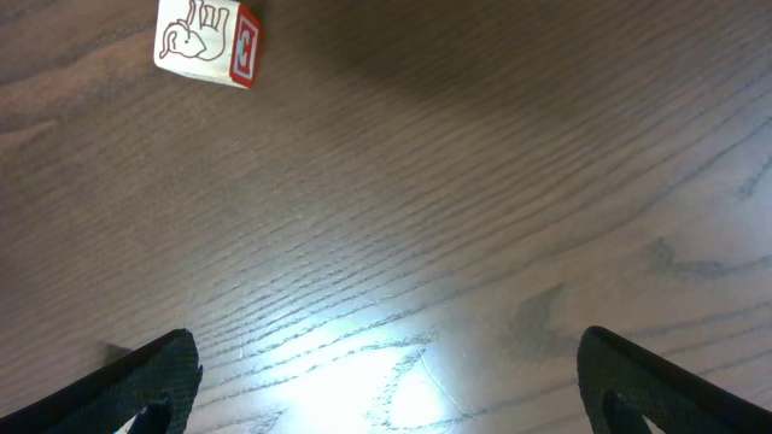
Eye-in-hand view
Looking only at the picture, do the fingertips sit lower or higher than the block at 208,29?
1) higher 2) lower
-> 2)
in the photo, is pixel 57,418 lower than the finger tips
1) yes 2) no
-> 1)
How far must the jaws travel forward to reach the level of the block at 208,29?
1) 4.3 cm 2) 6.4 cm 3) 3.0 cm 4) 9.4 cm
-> 4)
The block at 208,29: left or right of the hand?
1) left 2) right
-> 1)
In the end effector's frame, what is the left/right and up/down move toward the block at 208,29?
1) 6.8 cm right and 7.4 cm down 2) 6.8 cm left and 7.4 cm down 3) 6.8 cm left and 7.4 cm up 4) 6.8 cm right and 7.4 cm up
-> 3)
